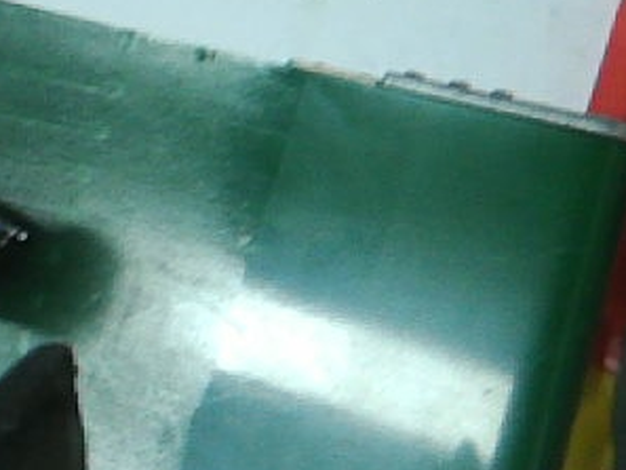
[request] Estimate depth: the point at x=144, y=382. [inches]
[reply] 12.4 in
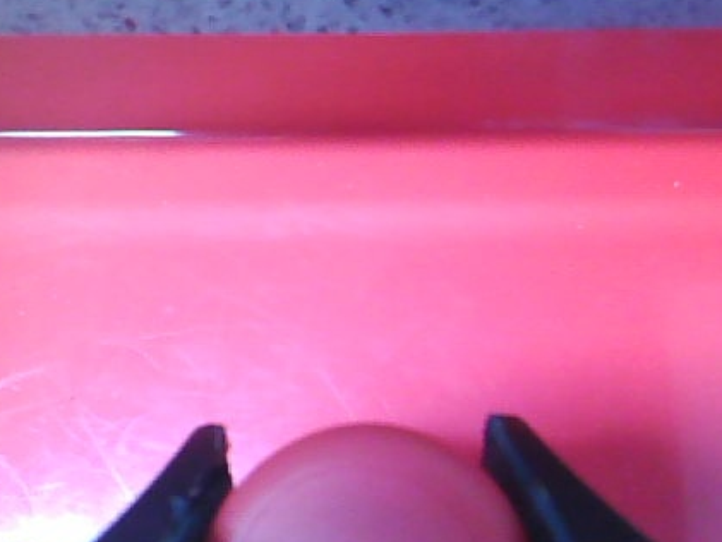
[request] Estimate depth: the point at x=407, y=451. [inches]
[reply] 3.6 in
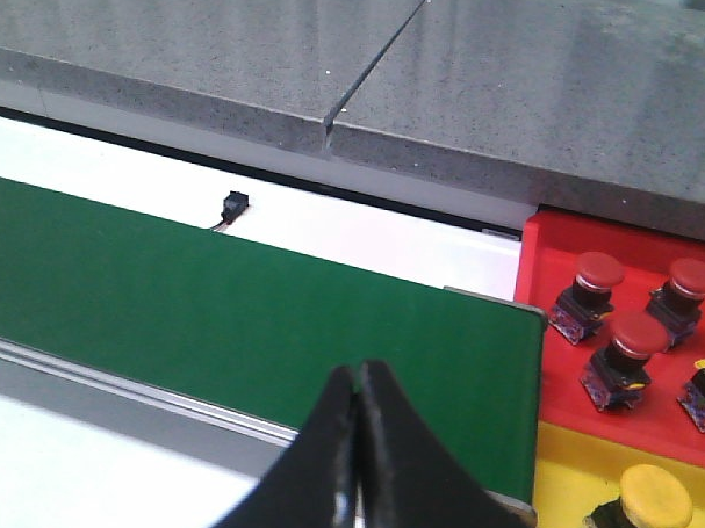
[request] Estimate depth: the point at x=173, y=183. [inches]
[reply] 25.1 in
